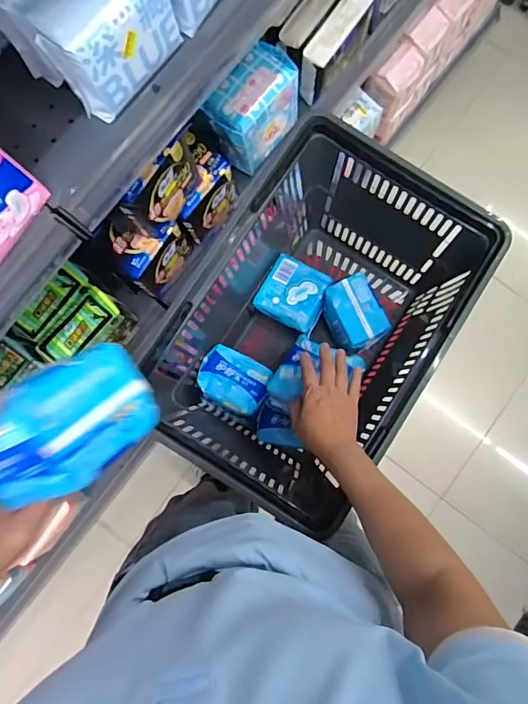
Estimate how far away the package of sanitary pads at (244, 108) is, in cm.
70.8
